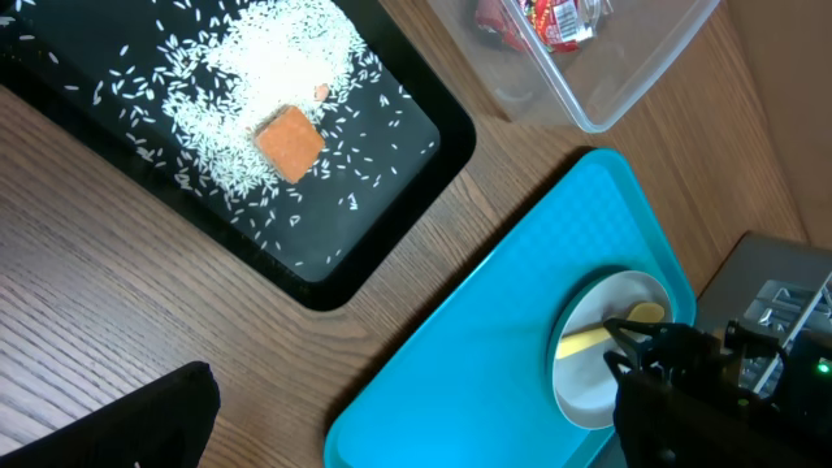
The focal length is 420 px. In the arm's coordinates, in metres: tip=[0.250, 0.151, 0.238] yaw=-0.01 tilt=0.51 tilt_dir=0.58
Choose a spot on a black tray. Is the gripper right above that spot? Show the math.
Black tray: pixel (321, 285)
Going straight down, the gripper lands at: (278, 225)
Error right in the image: about 0.029 m
Error up in the image: about -0.050 m
Image right, in the arm's axes = (cos(yaw), sin(yaw)) = (cos(-0.01), sin(-0.01)) = (1.000, -0.010)
Image up, in the arm's axes = (-sin(yaw), cos(yaw)) = (0.010, 1.000)
Move = error right * image right + error up * image up = 0.029 * (1.000, -0.010) + (-0.050) * (0.010, 1.000) = (0.029, -0.050) m
New position = tip + move = (0.250, 0.151) + (0.029, -0.050) = (0.279, 0.101) m
Distance to move = sqrt(0.029^2 + (-0.050)^2) = 0.058 m
Lined up (within 0.02 m)? 0.058 >= 0.02, so no
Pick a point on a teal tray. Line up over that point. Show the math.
Teal tray: pixel (455, 408)
Going straight down, the gripper lands at: (278, 225)
Error right in the image: about 0.157 m
Error up in the image: about -0.192 m
Image right, in the arm's axes = (cos(yaw), sin(yaw)) = (cos(-0.01), sin(-0.01)) = (1.000, -0.010)
Image up, in the arm's axes = (-sin(yaw), cos(yaw)) = (0.010, 1.000)
Move = error right * image right + error up * image up = 0.157 * (1.000, -0.010) + (-0.192) * (0.010, 1.000) = (0.155, -0.194) m
New position = tip + move = (0.250, 0.151) + (0.155, -0.194) = (0.405, -0.043) m
Distance to move = sqrt(0.155^2 + (-0.194)^2) = 0.248 m
Lined up before moving (within 0.02 m)? 0.248 >= 0.02, so no
